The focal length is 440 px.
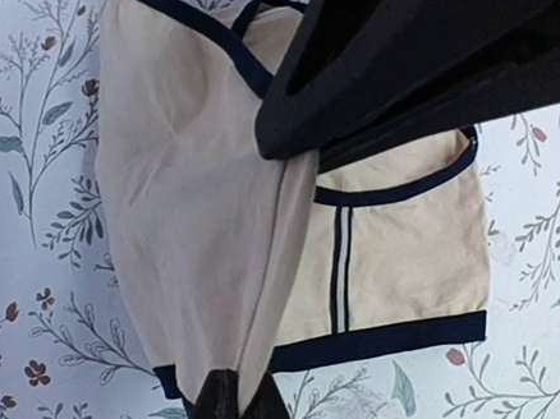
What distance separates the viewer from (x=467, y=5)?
0.06 meters

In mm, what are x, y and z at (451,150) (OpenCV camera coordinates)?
(93, -30, 221)

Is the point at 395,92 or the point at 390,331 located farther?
the point at 390,331

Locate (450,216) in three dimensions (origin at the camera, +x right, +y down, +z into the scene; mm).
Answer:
(89, 5, 217)

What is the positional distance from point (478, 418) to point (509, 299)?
0.214 ft

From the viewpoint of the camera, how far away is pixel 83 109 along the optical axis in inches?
9.26

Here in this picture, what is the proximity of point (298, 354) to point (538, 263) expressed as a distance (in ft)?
0.45

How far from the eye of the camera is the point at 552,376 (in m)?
0.20

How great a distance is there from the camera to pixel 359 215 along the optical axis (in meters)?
0.22

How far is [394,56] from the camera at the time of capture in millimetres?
69

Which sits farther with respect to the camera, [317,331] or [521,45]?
[317,331]

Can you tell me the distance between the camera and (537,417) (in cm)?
19.8

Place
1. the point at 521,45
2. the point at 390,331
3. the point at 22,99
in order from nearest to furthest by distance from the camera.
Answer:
the point at 521,45 → the point at 390,331 → the point at 22,99

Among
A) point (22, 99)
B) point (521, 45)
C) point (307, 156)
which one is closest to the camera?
point (521, 45)

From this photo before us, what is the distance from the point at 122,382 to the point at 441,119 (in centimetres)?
20.5

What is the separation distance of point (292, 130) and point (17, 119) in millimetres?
224

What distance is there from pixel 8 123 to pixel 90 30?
3.19 inches

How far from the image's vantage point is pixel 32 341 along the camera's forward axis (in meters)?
0.21

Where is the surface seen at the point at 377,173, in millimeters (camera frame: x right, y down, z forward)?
(51, -18, 222)

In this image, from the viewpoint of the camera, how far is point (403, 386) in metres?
0.20

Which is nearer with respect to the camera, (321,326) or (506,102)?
(506,102)

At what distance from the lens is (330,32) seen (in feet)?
0.31

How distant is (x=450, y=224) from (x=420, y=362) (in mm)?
72
